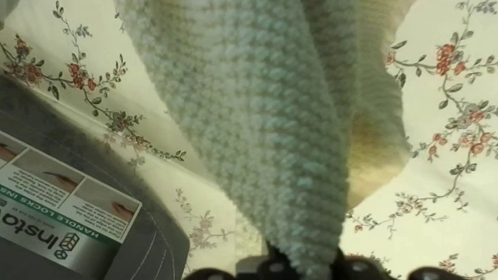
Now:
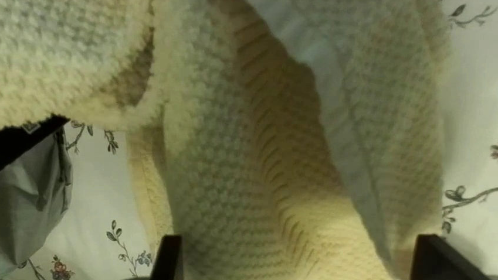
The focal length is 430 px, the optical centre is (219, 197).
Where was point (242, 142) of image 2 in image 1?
out of view
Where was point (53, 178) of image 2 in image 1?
out of view
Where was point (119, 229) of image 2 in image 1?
[61, 8]
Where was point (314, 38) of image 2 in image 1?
out of view
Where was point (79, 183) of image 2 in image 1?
out of view
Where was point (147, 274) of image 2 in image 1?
[84, 44]
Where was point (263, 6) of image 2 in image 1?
out of view
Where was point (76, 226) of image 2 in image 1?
[30, 7]
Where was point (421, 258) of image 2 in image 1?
on the gripper
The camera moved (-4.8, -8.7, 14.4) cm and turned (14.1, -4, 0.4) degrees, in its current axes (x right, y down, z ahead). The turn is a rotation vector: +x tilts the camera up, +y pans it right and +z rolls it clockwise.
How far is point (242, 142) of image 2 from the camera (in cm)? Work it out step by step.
In image 1: out of view, so can't triangulate
Depth by eye ≈ 14.5 cm
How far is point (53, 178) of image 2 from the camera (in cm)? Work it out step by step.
In image 1: out of view, so can't triangulate
Depth by eye ≈ 25.6 cm
